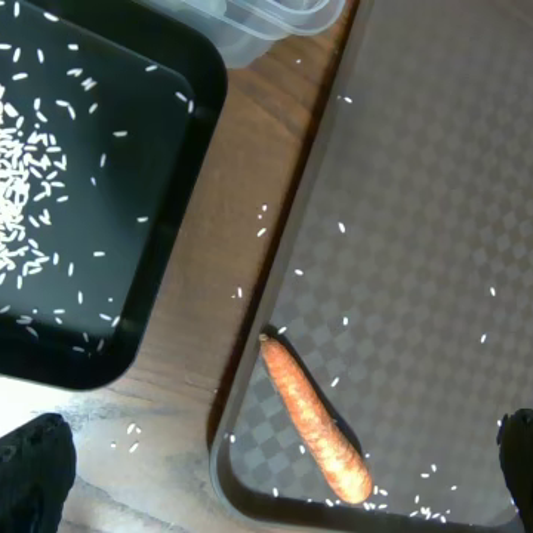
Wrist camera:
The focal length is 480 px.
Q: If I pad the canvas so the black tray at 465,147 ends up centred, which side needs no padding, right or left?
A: Left.
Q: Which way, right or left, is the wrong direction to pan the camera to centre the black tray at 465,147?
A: Left.
